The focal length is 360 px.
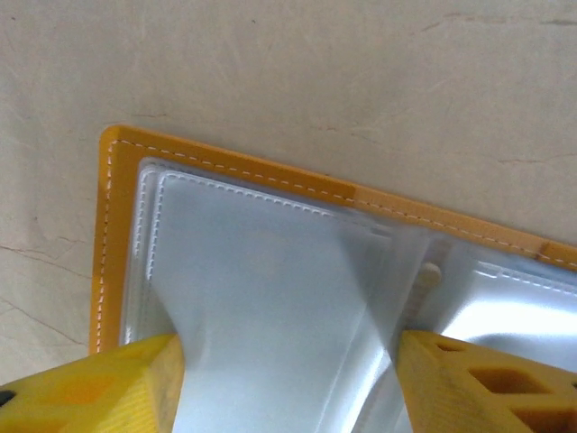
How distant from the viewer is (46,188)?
0.313 feet

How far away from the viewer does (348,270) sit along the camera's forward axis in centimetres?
8.1

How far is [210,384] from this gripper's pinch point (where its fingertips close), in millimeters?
24

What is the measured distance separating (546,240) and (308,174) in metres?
0.056

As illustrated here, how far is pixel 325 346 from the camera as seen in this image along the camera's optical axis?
0.087 metres

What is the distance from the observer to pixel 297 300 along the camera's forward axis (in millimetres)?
83

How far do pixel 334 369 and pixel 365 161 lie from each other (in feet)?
0.172

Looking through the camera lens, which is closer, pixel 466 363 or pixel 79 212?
pixel 466 363

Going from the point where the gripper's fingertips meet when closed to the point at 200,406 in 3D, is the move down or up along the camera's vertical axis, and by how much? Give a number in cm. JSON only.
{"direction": "down", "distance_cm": 1.8}

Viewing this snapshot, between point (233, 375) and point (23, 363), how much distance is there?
0.253ft

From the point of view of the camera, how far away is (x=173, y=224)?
83mm

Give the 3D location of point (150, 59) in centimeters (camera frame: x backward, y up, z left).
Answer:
(-8.1, 3.7, 3.1)

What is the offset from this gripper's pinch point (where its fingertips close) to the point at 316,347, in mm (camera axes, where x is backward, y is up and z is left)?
(6, 3, -7)

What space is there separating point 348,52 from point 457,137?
30mm

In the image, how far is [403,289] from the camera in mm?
83

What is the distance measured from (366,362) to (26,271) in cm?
10.1

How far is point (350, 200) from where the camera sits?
84 mm

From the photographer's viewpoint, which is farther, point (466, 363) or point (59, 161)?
point (59, 161)

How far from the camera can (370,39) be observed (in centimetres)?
7.4

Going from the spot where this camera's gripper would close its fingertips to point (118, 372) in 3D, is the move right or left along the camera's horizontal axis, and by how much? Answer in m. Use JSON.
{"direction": "left", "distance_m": 0.035}

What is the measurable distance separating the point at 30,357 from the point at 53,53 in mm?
95

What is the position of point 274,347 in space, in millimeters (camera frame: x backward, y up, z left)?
(-88, -32, 2)

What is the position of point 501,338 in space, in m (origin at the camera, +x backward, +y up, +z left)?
(-0.081, -0.028, -0.050)

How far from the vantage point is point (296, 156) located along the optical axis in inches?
3.28
